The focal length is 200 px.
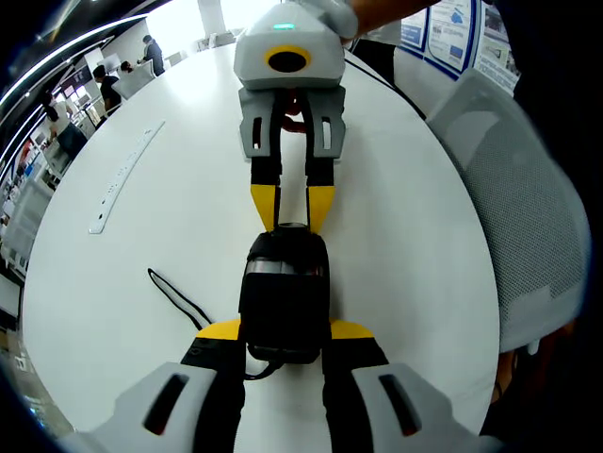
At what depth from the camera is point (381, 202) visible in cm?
20.5

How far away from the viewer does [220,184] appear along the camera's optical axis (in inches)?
8.93

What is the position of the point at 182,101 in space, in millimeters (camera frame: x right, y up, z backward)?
(-302, 349, -395)

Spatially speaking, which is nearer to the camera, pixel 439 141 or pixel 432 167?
pixel 432 167

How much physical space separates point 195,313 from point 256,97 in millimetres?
195

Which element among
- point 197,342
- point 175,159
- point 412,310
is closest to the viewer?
point 197,342

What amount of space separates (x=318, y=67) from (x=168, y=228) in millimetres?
220

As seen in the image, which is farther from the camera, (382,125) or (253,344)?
(382,125)

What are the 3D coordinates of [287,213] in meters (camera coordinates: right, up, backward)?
(-0.005, 0.016, -0.202)

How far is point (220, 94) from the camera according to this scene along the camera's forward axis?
378 mm

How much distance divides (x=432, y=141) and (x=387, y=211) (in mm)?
218

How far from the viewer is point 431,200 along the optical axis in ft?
0.674

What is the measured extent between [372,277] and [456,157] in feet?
1.129

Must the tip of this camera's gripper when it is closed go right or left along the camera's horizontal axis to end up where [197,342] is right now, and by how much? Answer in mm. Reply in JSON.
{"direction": "left", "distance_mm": 50}

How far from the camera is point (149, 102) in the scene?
0.465 meters

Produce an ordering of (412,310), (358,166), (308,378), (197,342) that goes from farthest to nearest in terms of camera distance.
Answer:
(358,166), (412,310), (308,378), (197,342)

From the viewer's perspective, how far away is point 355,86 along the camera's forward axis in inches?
14.73

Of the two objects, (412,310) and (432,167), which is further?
(432,167)

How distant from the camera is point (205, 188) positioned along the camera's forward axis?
225 mm

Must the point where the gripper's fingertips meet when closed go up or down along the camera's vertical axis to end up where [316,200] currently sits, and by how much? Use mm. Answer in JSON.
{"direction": "up", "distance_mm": 81}

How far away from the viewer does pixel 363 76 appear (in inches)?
16.52

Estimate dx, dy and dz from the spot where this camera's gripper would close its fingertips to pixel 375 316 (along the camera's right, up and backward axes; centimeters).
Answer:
(6.8, -1.7, -3.4)

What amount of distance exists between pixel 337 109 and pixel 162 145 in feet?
1.066

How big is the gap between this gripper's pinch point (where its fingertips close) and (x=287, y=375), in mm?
61

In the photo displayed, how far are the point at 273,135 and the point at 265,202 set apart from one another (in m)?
0.055

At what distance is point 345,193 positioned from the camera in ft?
0.694

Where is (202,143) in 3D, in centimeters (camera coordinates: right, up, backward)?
(-14.6, 13.7, -27.3)
